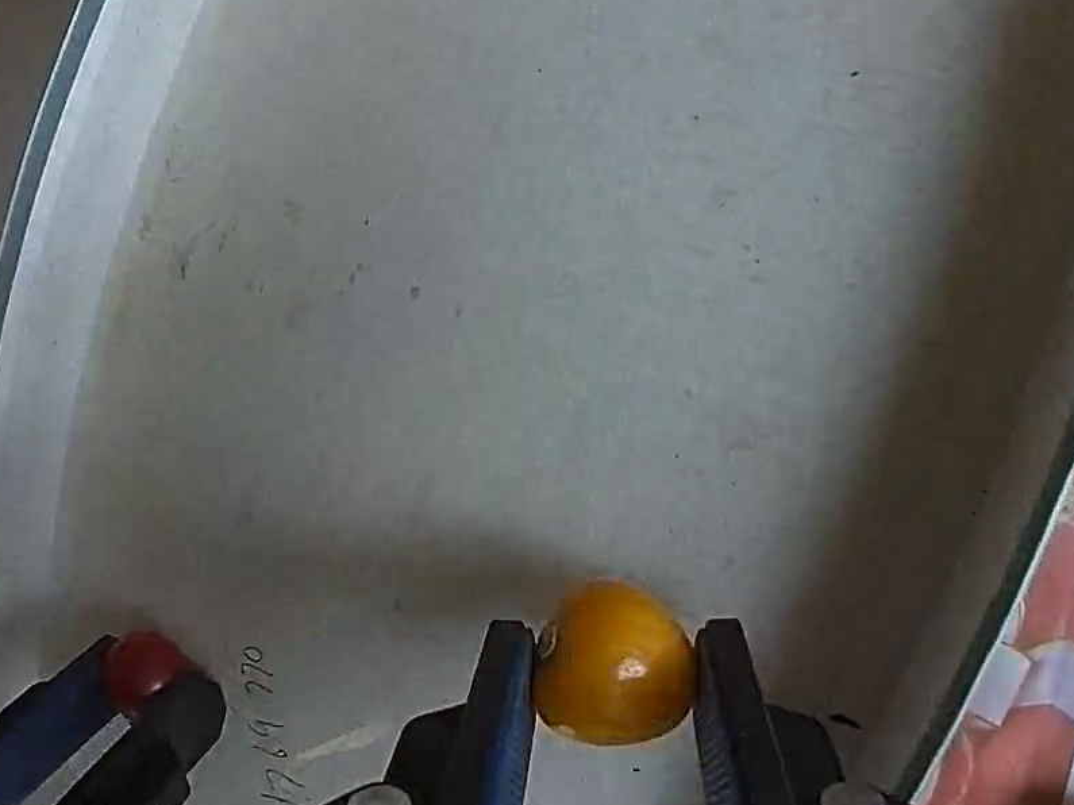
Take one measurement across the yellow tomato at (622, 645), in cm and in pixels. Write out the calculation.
Actual span ≈ 2.3 cm
Edge pixels: (602, 746), (634, 587)
Span in pixels = √((634 - 602)² + (746 - 587)²) = 162 px
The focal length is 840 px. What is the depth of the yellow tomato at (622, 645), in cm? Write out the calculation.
Distance from the camera = focal length · actual span / span in pixels = 840 · 2.3 / 162 = 11.9 cm
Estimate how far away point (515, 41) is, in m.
0.147
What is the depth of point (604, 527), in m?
0.145
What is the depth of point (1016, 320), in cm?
12.5
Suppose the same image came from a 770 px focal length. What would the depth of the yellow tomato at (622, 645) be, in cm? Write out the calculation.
Distance from the camera = focal length · actual span / span in pixels = 770 · 2.3 / 162 = 10.9 cm
